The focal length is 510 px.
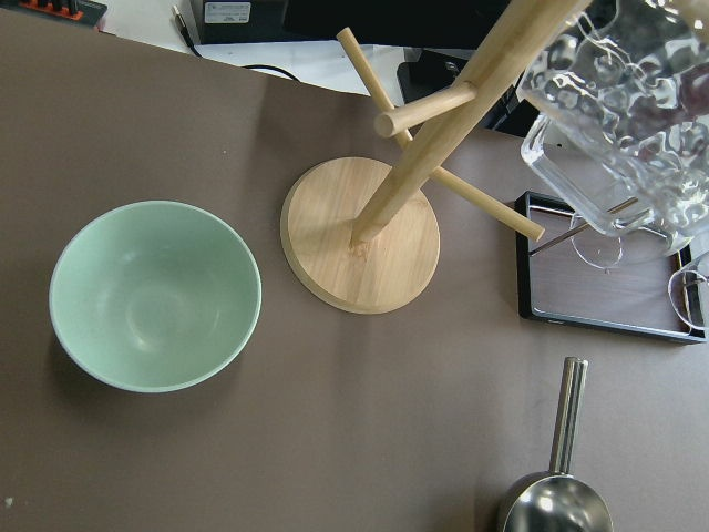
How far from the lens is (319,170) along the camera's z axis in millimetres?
465

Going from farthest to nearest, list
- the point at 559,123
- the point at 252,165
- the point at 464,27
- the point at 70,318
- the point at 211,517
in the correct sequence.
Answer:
the point at 464,27 → the point at 252,165 → the point at 211,517 → the point at 70,318 → the point at 559,123

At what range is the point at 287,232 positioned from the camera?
0.437 metres

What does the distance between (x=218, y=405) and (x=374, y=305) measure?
0.149m

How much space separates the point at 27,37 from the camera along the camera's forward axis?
435mm

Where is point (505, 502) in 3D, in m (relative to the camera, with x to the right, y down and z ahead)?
(0.116, 0.185, 0.397)

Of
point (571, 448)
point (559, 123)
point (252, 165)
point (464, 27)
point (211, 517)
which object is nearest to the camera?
point (559, 123)

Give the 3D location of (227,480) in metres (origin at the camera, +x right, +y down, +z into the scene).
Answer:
(-0.093, 0.157, 0.372)

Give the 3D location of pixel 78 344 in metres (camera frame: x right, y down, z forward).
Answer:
(-0.178, 0.051, 0.328)

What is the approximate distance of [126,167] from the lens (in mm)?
425

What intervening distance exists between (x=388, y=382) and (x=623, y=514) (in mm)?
246

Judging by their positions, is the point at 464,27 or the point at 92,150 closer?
the point at 92,150

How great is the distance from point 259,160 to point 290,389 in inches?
8.05

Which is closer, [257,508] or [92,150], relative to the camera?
[257,508]

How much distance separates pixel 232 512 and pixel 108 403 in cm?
11.8

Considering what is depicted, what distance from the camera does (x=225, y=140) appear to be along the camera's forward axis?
18.08 inches

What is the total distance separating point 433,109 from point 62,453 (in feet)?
1.079

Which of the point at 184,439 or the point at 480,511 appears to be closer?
the point at 184,439

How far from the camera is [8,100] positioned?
0.414 m

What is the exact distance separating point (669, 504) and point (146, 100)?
0.600 m

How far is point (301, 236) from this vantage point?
1.438 ft

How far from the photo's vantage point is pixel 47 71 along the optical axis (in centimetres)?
43.1

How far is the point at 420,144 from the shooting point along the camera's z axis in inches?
12.54
